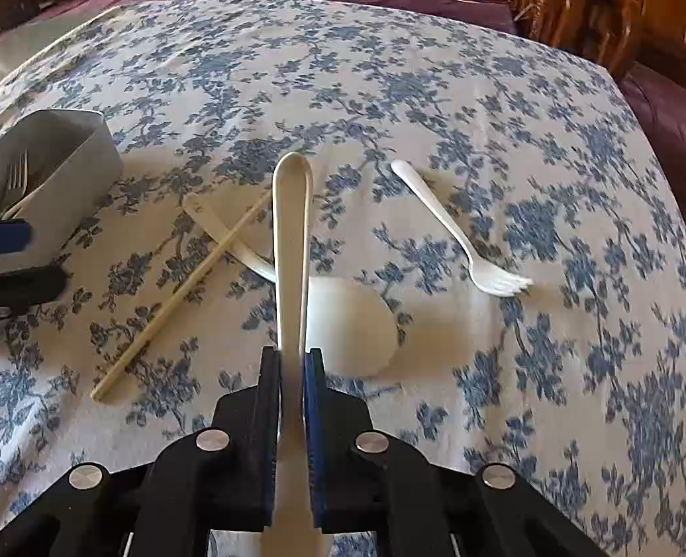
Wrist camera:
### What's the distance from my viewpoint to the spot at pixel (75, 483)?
The spot at pixel (75, 483) sits about 5.9 cm away.

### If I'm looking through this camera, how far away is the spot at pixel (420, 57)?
45.2 cm, roughly.

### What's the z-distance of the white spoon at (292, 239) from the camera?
It's roughly 14.1 cm from the lens.

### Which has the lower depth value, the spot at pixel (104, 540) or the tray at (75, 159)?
That would be the spot at pixel (104, 540).

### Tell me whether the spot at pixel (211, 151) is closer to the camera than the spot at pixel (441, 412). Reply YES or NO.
NO

